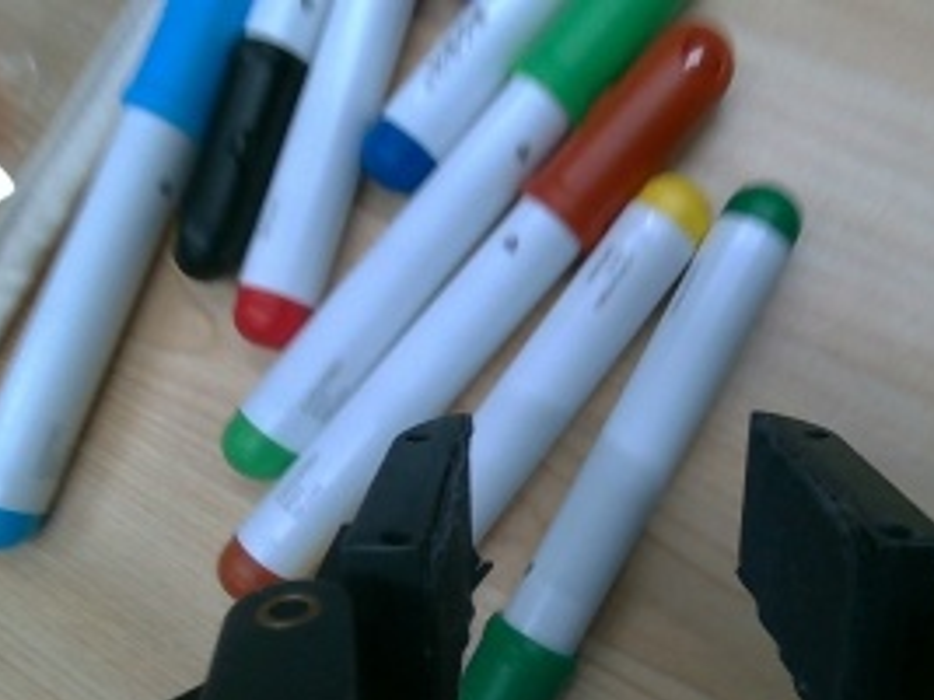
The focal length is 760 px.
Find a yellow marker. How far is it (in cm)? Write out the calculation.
Position in the image: (575, 358)
Edges: (536, 327), (603, 377)
Size in pixels = sqrt((603 - 536)^2 + (377 - 327)^2) = 84 px
Real size ≈ 1.5 cm
Depth = focal length * real size / size in pixels = 760 * 1.5 / 84 = 13.6 cm
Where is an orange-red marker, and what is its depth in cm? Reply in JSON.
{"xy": [494, 271], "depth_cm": 13.7}
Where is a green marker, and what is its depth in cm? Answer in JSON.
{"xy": [645, 456], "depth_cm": 13.2}
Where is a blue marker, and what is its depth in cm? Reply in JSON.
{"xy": [92, 264], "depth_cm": 14.6}
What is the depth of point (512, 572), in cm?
14.5
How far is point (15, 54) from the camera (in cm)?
16.8
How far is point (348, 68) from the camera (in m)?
0.145
